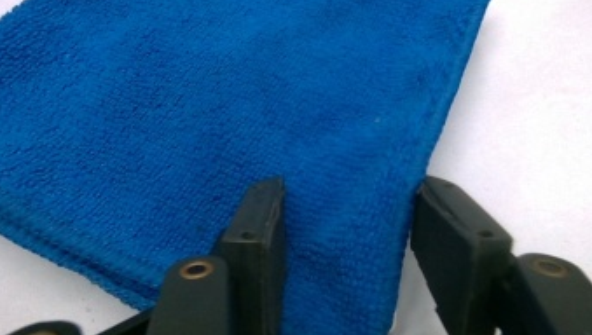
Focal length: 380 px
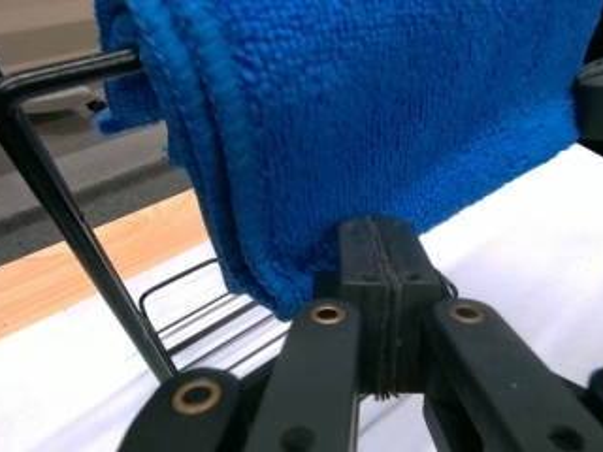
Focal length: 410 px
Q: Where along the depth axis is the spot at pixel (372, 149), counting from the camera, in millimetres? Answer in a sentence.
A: I'd say 119 mm.
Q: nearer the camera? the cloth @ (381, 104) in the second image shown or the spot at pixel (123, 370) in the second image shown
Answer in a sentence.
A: The cloth @ (381, 104) in the second image shown is closer to the camera.
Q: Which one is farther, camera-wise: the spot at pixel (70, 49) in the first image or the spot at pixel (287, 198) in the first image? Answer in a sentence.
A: That would be the spot at pixel (70, 49) in the first image.
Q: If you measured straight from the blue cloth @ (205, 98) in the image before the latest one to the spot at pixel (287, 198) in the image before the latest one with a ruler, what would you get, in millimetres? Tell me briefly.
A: Roughly 48 mm.
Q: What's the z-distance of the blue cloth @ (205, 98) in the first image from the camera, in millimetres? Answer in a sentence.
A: It's about 127 mm away.
